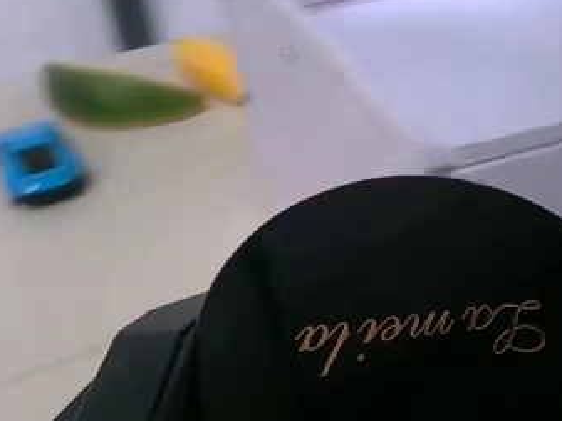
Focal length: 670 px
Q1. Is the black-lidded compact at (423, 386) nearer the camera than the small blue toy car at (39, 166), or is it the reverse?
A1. black-lidded compact

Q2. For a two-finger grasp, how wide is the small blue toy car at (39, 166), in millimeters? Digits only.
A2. 43

